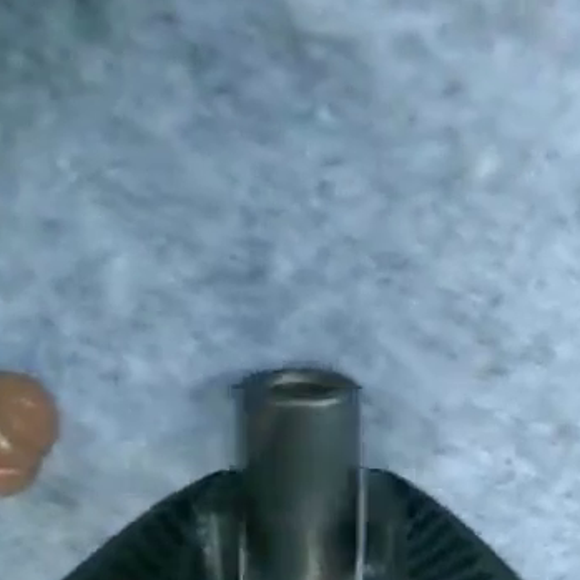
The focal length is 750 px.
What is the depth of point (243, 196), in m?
0.103
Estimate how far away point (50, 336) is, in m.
0.115
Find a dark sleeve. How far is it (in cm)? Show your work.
Location: (298, 447)
Opposite edges: (245, 488), (359, 488)
Size in the image = 359 - 245 = 114 px
True size ≈ 1.7 cm
Depth = focal length · true size / size in the image = 750 · 1.7 / 114 = 11.2 cm
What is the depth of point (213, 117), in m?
0.099
